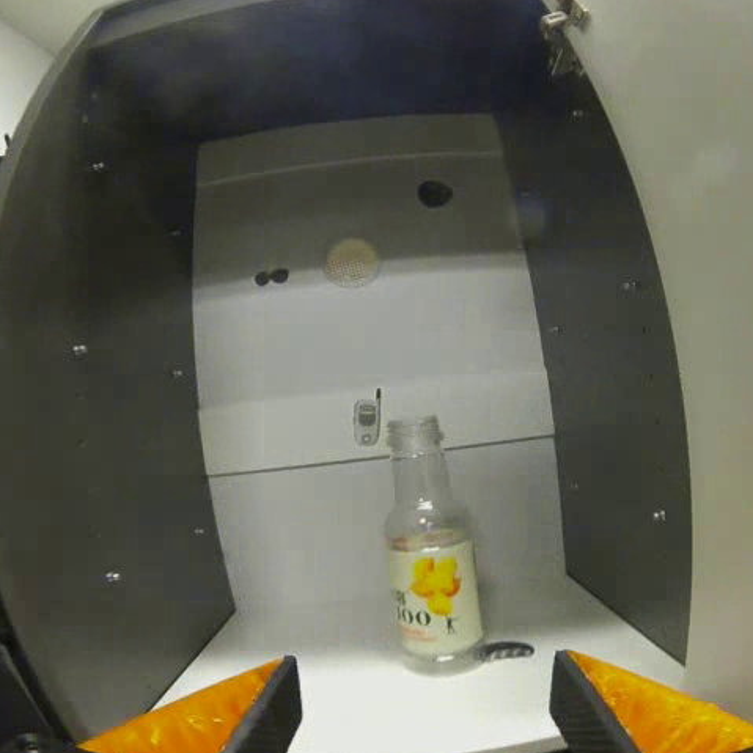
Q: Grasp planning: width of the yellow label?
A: ~0.056m.
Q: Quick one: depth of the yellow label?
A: ~0.312m.
